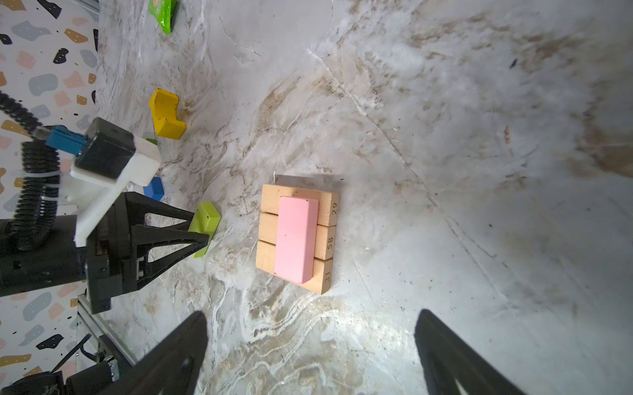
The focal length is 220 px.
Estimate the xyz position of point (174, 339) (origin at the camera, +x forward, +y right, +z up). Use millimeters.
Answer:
(75, -46, -46)

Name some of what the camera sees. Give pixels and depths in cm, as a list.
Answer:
- pink bar (296, 235): 16.9 cm

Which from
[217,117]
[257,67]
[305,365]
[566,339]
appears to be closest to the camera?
[566,339]

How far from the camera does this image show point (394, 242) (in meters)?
0.16

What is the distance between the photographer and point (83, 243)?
18.0cm

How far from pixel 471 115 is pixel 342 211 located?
103 millimetres

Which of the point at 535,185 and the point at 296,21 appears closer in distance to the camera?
the point at 535,185

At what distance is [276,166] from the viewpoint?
221mm

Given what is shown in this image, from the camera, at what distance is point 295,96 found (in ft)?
0.69

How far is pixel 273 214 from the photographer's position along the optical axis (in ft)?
0.67

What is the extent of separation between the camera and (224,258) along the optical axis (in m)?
0.26

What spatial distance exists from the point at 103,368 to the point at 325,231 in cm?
52.8

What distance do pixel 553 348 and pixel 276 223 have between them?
0.610ft

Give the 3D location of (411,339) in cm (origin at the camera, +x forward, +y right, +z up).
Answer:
(15.1, 6.8, -9.2)

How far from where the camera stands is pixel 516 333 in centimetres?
12.2

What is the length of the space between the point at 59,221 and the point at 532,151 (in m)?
0.34

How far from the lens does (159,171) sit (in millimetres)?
356

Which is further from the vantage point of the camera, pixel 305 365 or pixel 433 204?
pixel 305 365
